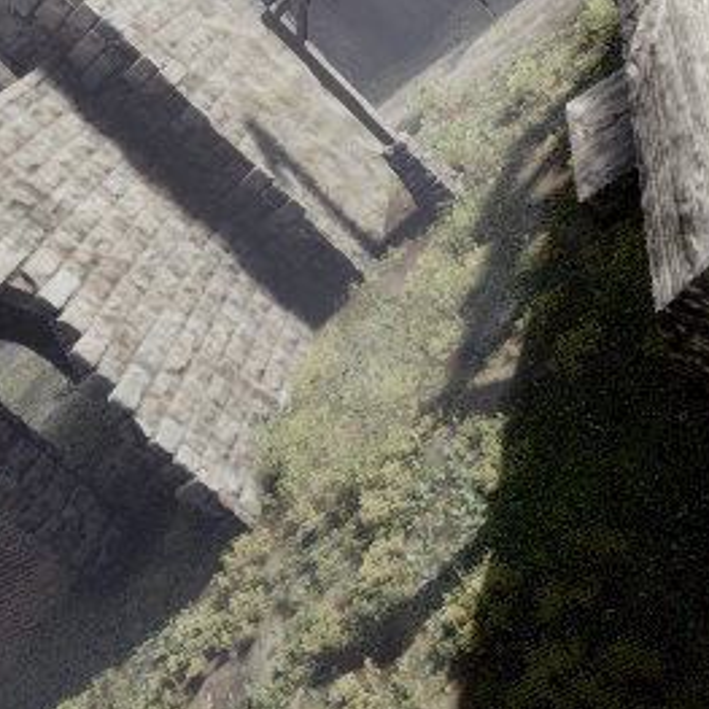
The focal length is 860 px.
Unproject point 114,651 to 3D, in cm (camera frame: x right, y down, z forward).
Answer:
(-340, 404, 1390)

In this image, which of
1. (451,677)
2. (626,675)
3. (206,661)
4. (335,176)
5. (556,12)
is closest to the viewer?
(626,675)

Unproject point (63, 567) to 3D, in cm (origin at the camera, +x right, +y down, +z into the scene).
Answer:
(-523, 361, 1725)

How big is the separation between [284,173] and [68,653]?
8.48 metres

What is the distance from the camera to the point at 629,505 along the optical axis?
853 centimetres

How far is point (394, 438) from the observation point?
1253cm

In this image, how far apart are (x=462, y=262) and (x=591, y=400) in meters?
5.92

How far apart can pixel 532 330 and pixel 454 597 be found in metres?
3.74

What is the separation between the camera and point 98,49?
14744mm

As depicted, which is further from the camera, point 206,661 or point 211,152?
point 211,152

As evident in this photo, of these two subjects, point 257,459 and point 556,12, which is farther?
point 556,12

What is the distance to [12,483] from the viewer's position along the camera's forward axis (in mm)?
14616

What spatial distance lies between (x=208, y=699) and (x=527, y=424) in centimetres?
505

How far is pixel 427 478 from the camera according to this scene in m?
11.5

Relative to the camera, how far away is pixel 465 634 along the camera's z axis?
362 inches

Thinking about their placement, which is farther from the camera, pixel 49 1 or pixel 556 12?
pixel 556 12

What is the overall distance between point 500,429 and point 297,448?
172 inches

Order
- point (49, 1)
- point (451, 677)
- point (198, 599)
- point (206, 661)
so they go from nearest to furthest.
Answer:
point (451, 677) < point (206, 661) < point (198, 599) < point (49, 1)

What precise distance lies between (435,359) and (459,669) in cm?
548

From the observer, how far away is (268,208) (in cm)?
1621

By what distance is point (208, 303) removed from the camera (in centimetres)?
1501

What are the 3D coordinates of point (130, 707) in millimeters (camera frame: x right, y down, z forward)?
(-2884, 4418, 12838)

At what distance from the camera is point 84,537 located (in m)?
15.1
